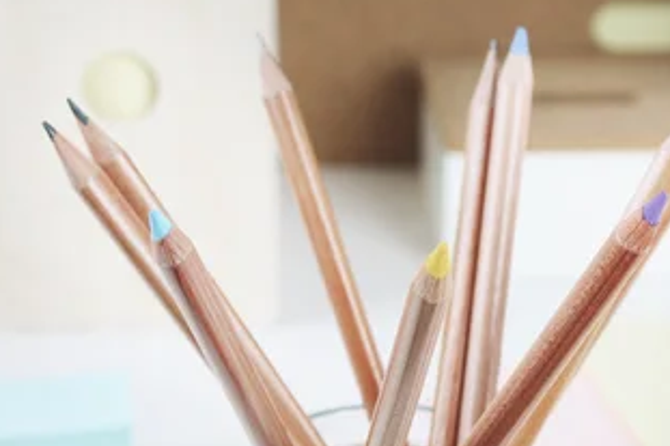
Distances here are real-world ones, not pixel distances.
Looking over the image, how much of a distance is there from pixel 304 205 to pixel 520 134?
0.06 m

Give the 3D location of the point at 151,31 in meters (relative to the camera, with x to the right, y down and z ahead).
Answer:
(-0.07, -0.07, 0.69)

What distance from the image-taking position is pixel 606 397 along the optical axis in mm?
659

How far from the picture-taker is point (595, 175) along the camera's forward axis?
0.76 metres

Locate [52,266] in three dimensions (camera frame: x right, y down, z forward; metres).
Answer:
(-0.11, 0.02, 0.72)

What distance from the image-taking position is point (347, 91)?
92 centimetres

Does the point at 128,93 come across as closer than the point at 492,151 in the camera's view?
No

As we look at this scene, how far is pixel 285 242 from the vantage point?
821 millimetres

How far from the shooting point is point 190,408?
0.66 meters

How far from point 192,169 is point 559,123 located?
172mm

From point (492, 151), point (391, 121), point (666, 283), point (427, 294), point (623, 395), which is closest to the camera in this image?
point (427, 294)

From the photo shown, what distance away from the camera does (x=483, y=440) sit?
38cm

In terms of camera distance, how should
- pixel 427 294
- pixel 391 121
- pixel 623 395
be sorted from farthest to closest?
pixel 391 121 → pixel 623 395 → pixel 427 294

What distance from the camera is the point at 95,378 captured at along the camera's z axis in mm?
610

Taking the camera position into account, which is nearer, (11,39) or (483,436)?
(483,436)

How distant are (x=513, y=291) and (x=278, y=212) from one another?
0.36 ft

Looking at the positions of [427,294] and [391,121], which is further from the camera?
[391,121]

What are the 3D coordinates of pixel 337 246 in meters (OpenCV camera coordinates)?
(0.00, 0.01, 0.44)

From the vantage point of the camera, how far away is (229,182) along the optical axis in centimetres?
70

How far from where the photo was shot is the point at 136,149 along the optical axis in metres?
0.70

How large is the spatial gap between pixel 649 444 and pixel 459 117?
0.21 meters

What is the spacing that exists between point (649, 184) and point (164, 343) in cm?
36

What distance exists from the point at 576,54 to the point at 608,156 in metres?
0.16
